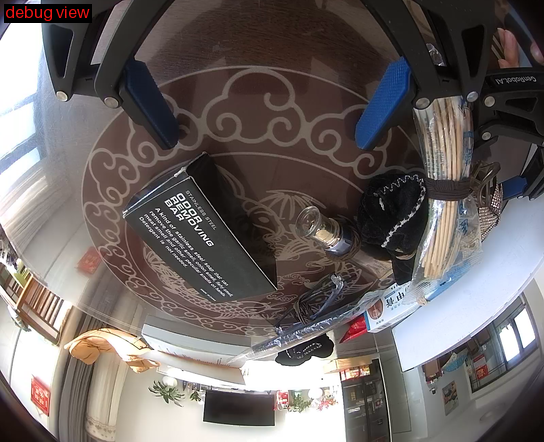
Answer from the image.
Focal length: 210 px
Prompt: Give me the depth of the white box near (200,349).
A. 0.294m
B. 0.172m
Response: A

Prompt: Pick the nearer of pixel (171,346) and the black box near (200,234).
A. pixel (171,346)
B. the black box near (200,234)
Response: B

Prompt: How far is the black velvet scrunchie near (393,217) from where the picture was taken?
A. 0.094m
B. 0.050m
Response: A

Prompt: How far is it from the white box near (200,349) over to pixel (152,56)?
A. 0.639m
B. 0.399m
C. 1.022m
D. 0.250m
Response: B

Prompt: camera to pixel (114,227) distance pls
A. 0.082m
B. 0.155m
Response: B

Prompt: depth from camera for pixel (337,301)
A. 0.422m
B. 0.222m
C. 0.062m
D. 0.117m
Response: B

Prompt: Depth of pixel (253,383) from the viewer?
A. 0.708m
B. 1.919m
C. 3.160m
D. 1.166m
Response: B

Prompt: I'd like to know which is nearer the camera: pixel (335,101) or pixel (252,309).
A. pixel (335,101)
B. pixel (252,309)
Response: A

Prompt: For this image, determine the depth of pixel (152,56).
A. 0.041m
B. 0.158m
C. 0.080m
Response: C

